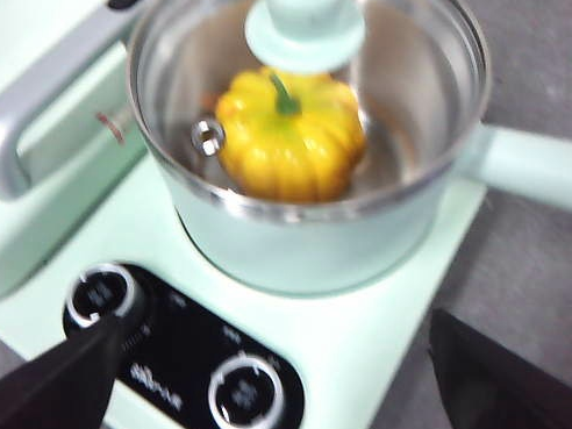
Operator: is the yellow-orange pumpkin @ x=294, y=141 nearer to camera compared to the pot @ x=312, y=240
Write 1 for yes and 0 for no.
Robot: 0
